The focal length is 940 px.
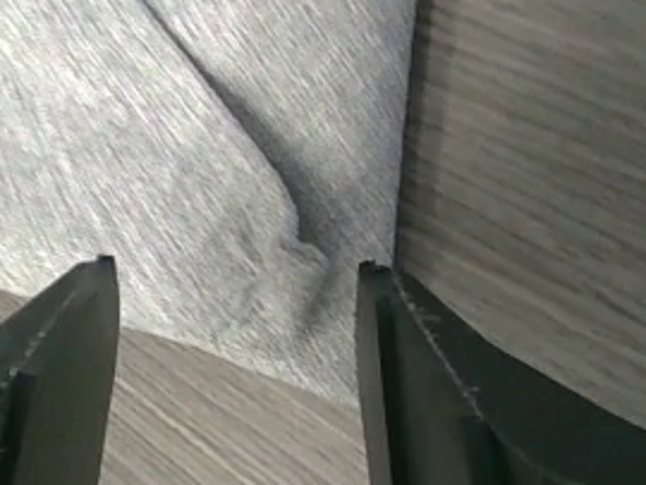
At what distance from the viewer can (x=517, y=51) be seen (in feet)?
0.52

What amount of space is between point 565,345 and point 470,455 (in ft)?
0.28

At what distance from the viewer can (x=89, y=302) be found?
4.86 inches

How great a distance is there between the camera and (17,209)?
0.21 meters

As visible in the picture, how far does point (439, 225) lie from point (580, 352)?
3.2 centimetres

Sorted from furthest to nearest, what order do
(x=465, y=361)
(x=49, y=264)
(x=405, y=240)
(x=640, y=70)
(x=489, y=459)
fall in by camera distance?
(x=49, y=264), (x=405, y=240), (x=640, y=70), (x=465, y=361), (x=489, y=459)

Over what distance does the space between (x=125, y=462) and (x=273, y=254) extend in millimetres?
81

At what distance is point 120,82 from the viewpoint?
0.19m

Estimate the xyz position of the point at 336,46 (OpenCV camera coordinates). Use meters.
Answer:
(0.002, -0.034, 0.163)

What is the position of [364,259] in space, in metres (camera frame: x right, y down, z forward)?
(0.007, 0.003, 0.167)

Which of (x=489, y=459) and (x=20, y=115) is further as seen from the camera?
(x=20, y=115)

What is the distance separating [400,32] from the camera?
0.529ft

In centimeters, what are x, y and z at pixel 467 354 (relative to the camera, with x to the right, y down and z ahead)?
(1.6, 1.2, 10.5)

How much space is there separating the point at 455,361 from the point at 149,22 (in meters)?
0.11

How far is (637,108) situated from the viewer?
15.1 cm

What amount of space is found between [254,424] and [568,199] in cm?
8.3

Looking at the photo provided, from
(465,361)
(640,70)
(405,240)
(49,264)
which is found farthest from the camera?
(49,264)

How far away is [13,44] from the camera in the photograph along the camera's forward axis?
8.09 inches

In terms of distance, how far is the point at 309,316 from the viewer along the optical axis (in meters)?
0.17

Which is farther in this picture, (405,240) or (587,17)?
(405,240)

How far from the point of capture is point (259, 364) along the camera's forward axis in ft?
0.58

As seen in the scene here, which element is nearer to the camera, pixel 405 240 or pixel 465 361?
pixel 465 361

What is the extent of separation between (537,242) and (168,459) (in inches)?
4.00
